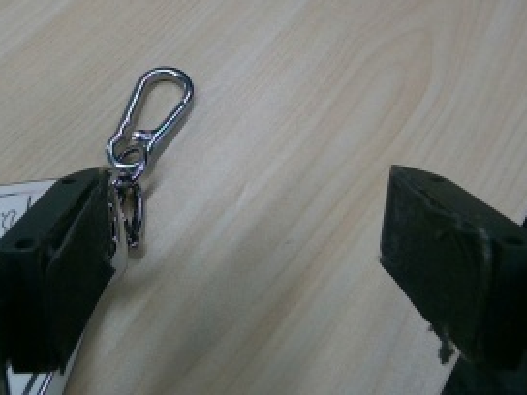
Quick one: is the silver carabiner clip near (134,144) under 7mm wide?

no

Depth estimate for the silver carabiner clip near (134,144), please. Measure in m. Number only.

0.15

